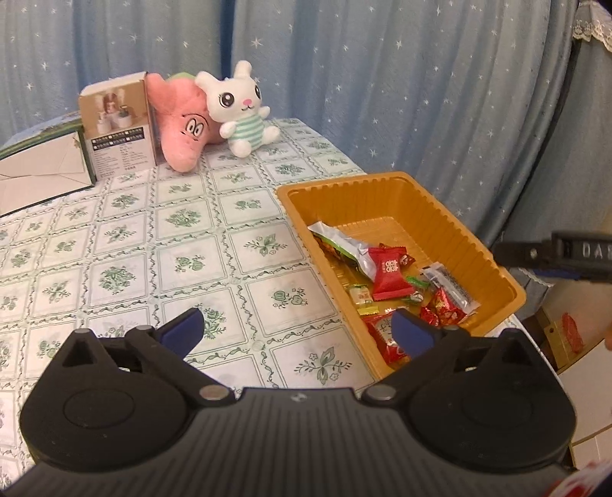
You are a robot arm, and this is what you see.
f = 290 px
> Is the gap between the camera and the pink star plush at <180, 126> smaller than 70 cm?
Yes
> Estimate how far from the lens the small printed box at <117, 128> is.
Around 42.2 cm
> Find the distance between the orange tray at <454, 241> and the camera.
Around 33.6 cm
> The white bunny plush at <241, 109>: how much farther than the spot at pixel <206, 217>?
Around 9.0 cm
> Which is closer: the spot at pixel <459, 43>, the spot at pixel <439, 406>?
The spot at pixel <439, 406>
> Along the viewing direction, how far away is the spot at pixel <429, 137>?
Around 91.1 cm
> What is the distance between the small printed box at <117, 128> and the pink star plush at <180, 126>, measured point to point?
Around 12.5 cm
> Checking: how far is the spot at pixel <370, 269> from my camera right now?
Around 32.4 cm
